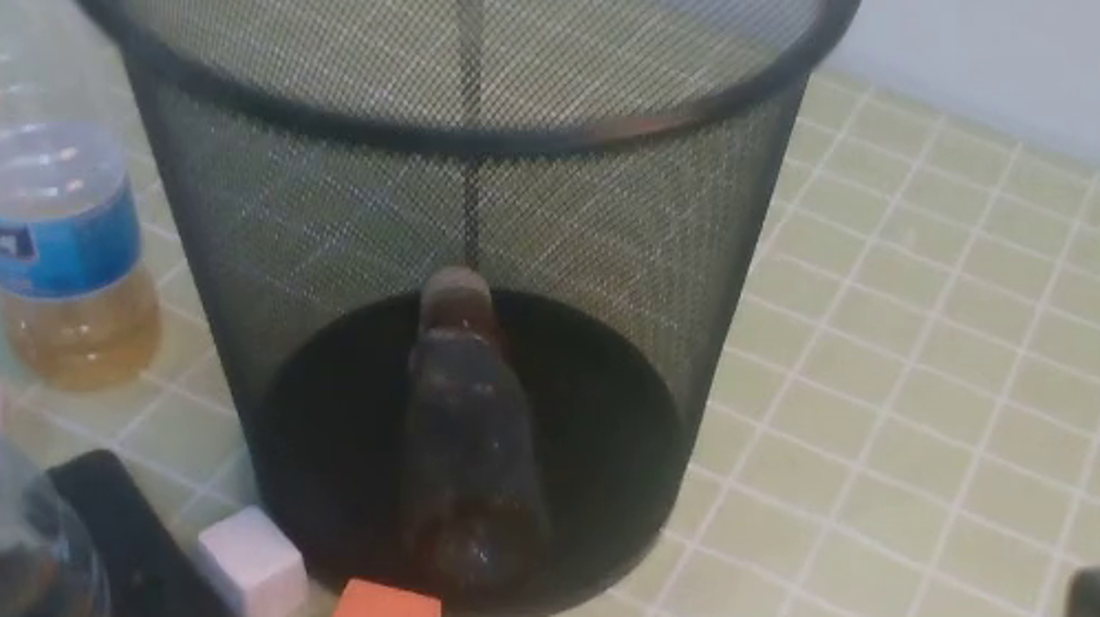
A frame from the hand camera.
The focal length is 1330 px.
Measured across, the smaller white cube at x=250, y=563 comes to 3.0 cm.
